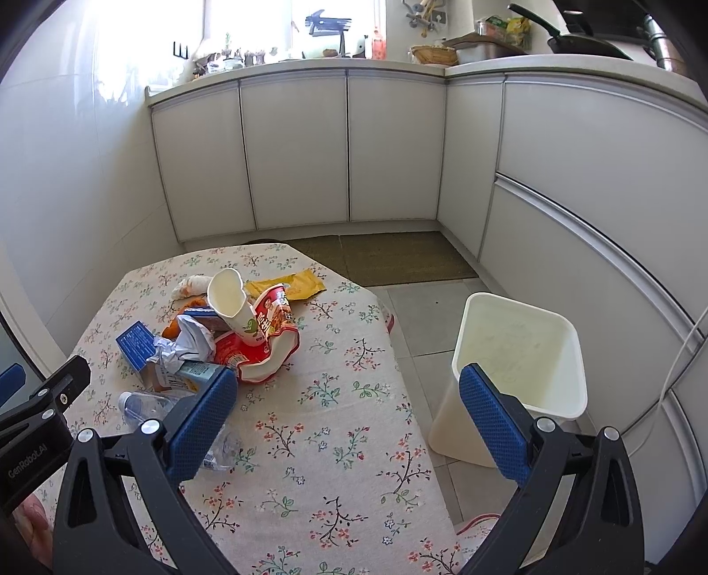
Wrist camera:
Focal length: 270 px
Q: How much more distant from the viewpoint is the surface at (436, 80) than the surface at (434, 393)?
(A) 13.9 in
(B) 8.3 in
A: (B) 8.3 in
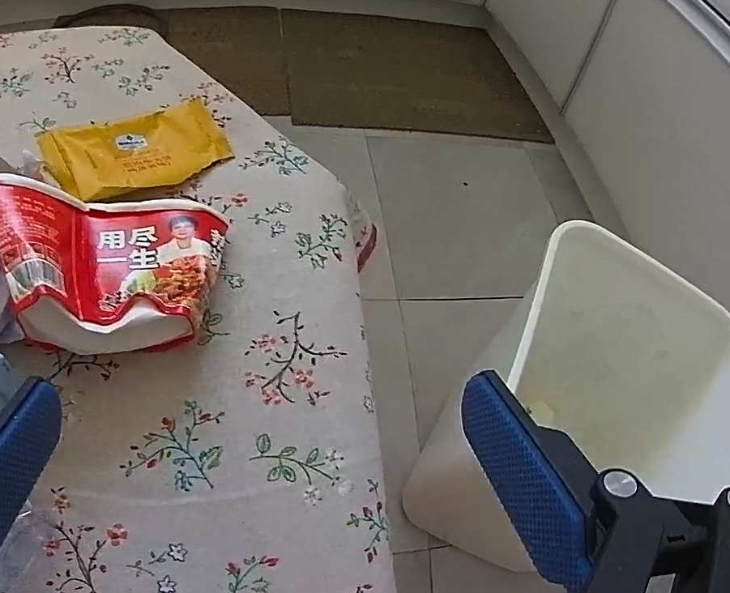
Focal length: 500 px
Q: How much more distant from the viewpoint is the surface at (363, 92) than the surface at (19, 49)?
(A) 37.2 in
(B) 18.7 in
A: (B) 18.7 in
